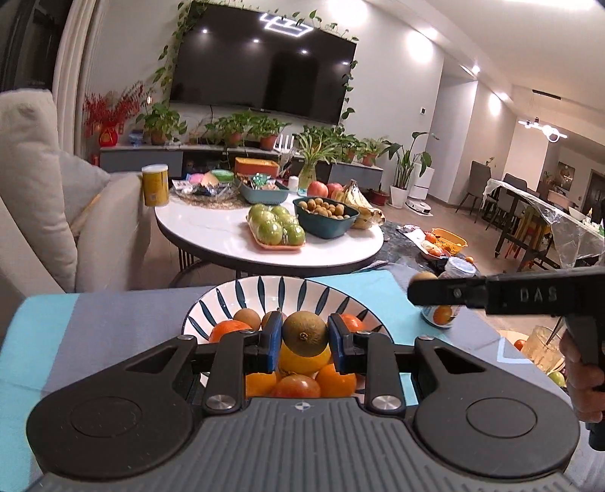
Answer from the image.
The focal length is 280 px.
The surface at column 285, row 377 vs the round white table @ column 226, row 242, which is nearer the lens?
Looking at the surface at column 285, row 377 and the round white table @ column 226, row 242, what sits nearer the lens is the surface at column 285, row 377.
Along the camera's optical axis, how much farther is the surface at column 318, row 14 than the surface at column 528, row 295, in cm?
The surface at column 318, row 14 is farther from the camera than the surface at column 528, row 295 by 191.6 cm.
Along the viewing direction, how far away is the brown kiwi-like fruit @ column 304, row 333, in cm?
The brown kiwi-like fruit @ column 304, row 333 sits 13.5 cm from the camera.
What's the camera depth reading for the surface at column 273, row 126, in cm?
The surface at column 273, row 126 sits 231.9 cm from the camera.
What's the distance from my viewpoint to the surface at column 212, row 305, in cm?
Along the camera's viewing axis, the surface at column 212, row 305 is 25.4 cm out.
